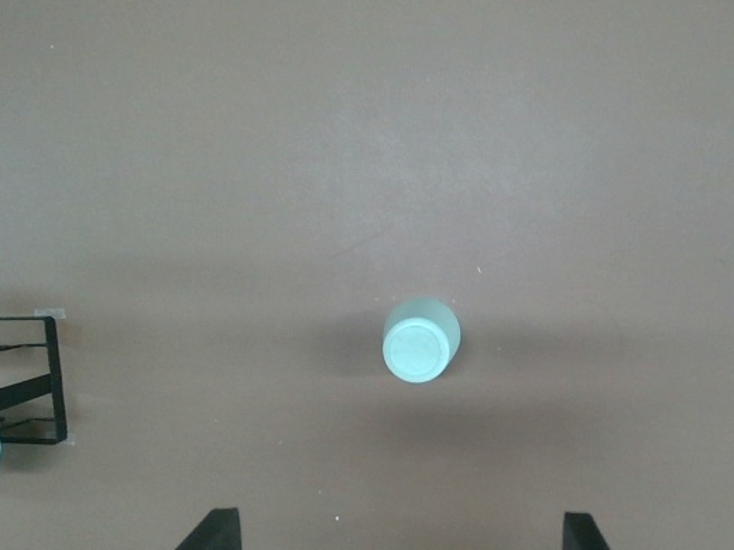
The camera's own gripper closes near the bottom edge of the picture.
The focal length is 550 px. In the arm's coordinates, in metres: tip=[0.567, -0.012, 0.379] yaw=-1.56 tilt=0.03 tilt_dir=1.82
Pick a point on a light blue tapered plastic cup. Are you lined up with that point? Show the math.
Light blue tapered plastic cup: pixel (422, 334)
Going straight down, the gripper lands at: (437, 353)
Gap right in the image ~ -0.012 m
Gap up in the image ~ 0.016 m
Image right, in the arm's axes = (cos(yaw), sin(yaw)) = (cos(-1.56), sin(-1.56)) = (0.011, -1.000)
Image up, in the arm's axes = (-sin(yaw), cos(yaw)) = (1.000, 0.011)
Move = gap right * image right + gap up * image up = -0.012 * (0.011, -1.000) + 0.016 * (1.000, 0.011) = (0.016, 0.012) m
Target = tip + move = (0.567, -0.012) + (0.016, 0.012) = (0.583, 0.000) m
Distance to move = sqrt(0.016**2 + 0.012**2) = 0.02000 m
Lined up (within 0.02 m)? 0.02000 >= 0.02, so no
